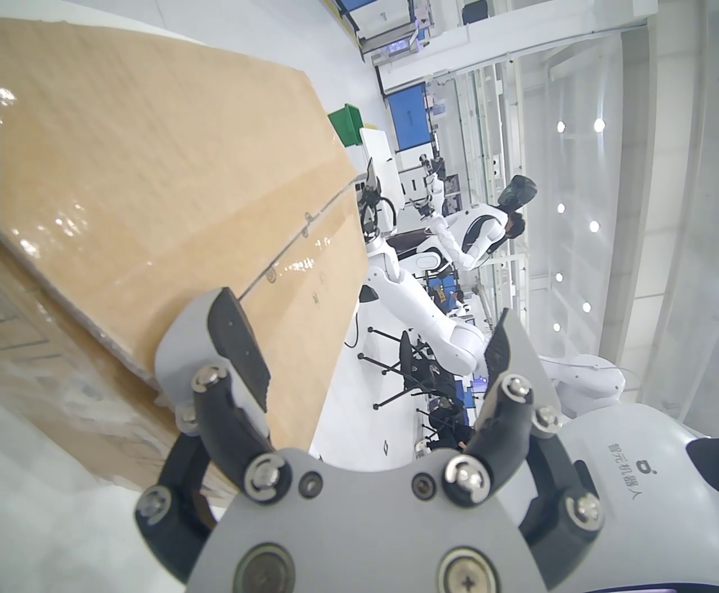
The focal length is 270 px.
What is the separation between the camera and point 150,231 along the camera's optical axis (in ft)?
0.34

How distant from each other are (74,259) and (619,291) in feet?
21.01

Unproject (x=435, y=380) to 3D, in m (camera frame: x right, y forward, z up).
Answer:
(0.649, 2.545, -0.796)

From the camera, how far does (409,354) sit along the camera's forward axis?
261.5 centimetres

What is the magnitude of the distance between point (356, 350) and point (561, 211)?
5.47 meters

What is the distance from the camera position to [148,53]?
108 mm

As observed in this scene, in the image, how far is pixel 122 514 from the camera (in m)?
0.20

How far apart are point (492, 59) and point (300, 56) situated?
3790 millimetres

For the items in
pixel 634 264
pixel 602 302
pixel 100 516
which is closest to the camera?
pixel 100 516

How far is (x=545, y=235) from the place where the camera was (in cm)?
572.4

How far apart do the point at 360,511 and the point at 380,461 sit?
3022 millimetres

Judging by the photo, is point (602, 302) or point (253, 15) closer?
point (253, 15)

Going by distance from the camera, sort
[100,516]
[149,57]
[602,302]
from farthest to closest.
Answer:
[602,302] → [100,516] → [149,57]

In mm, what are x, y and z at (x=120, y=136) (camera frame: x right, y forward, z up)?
(-94, 95, 61)

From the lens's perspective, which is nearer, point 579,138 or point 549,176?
point 579,138

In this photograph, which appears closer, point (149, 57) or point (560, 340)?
point (149, 57)

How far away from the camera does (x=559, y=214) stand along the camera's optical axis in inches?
216.30

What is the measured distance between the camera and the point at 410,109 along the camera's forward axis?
5.23m

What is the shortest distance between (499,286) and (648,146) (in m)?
3.56

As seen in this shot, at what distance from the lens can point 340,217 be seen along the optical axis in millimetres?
303

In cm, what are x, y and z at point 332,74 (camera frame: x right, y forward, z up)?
(-38.8, 291.2, 249.4)

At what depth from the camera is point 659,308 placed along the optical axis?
415.1 centimetres

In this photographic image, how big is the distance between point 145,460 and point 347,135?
1.97 m
